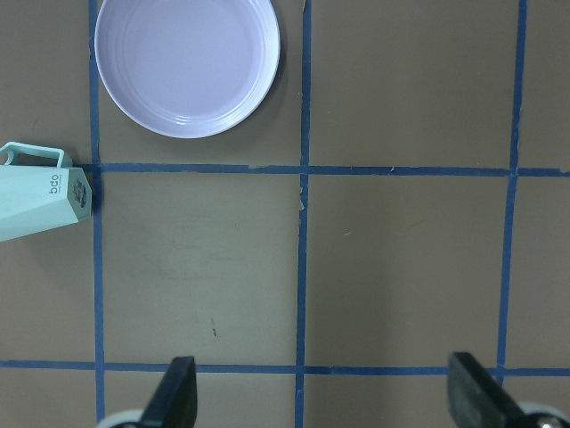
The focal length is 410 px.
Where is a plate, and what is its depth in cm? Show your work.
Location: (188, 62)
Edge pixels: (98, 69), (276, 69)
Span in the image = 276 - 98 = 178 px
Real span ≈ 19.3 cm
Depth = focal length · real span / span in the image = 410 · 19.3 / 178 = 44.5 cm
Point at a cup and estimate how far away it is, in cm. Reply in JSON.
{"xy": [40, 203], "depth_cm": 41.9}
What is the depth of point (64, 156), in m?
0.462
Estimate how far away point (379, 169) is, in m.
0.478
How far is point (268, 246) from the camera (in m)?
0.487
